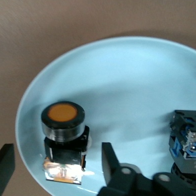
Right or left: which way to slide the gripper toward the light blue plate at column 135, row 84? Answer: Right
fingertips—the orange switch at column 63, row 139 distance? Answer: 26 mm
